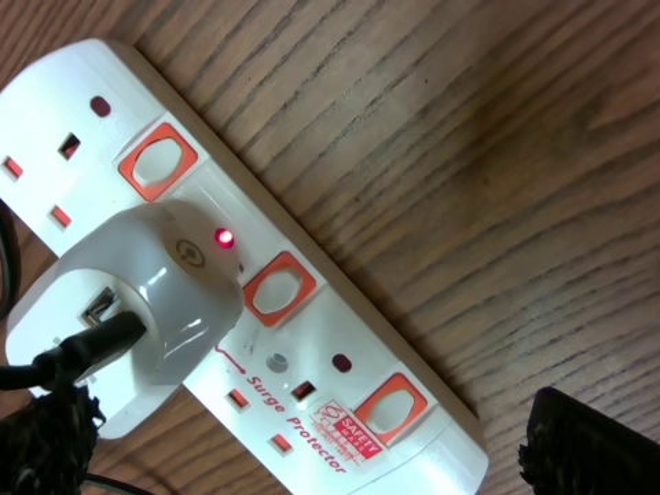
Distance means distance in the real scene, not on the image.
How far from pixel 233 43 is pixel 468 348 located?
5.21 inches

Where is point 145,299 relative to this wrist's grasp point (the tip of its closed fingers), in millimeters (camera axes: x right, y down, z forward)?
(-43, -22, 15)

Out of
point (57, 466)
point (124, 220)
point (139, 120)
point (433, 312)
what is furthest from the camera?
point (433, 312)

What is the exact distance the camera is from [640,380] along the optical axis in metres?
0.154

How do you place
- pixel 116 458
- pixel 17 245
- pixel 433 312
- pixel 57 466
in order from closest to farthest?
pixel 57 466 → pixel 433 312 → pixel 17 245 → pixel 116 458

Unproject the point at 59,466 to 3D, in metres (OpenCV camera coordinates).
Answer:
(-0.050, 0.041, 0.081)

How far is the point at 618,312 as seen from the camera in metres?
0.148

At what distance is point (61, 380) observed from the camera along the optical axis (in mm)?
93

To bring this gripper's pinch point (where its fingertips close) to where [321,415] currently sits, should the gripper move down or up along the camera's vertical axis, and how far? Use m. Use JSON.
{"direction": "down", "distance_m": 0.022}

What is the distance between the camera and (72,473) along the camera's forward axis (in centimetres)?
8.5

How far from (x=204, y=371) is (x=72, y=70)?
106 millimetres

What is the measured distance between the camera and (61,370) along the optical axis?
9.3cm

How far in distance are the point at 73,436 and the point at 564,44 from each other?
0.156 meters

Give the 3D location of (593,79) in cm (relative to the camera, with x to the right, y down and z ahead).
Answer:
(7.5, -4.8, 12.9)

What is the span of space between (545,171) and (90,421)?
0.457 ft

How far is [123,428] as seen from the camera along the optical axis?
13.3 cm

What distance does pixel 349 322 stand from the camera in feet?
0.474

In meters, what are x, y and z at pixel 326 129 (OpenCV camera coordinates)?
(-0.001, -0.039, 0.147)

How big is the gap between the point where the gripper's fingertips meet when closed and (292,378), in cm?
5.5

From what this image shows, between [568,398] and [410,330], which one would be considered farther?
[410,330]

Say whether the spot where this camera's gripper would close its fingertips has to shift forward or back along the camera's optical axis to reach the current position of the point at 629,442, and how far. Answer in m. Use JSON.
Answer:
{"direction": "back", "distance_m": 0.024}

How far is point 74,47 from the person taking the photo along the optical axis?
0.134 metres

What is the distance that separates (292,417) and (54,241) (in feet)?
0.336

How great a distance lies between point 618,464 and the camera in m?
0.071

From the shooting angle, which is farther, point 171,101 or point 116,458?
point 116,458

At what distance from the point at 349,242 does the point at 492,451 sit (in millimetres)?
98
